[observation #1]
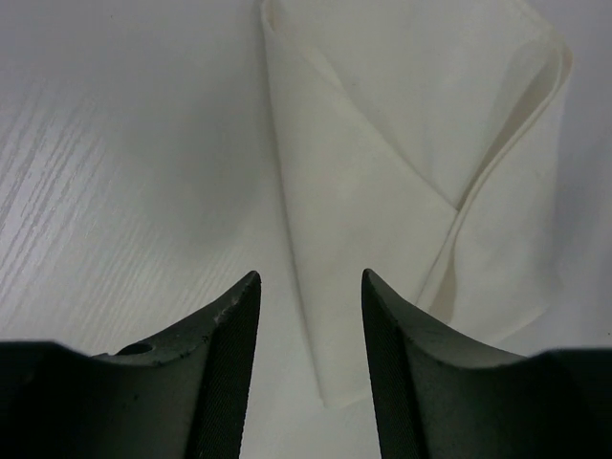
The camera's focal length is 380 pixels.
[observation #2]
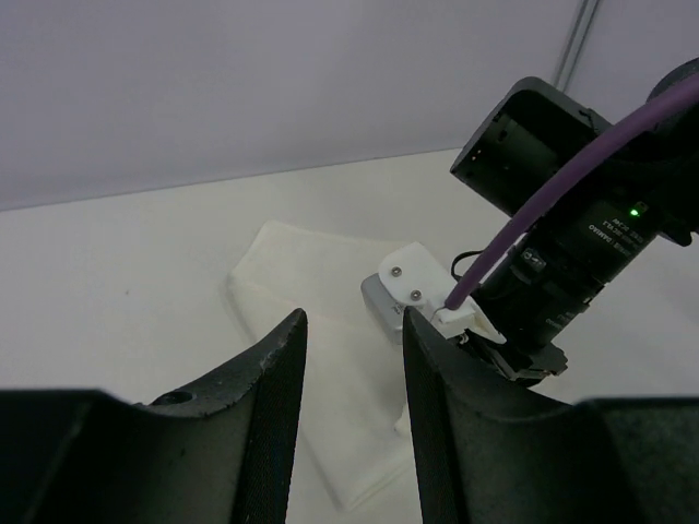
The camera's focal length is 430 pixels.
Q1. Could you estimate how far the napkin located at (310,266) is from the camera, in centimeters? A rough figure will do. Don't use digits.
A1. Forty-eight centimetres

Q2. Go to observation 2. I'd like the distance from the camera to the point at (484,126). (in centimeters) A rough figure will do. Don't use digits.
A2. Twenty-four centimetres

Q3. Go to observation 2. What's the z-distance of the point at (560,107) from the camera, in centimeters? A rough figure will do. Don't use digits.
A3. Twenty-two centimetres

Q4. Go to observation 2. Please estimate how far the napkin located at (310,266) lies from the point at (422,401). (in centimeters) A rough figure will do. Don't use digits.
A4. Thirty-nine centimetres

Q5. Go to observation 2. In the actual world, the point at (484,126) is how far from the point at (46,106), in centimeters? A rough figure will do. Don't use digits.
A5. Fifty centimetres

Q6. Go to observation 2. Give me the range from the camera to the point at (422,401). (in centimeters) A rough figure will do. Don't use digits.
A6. Ten centimetres

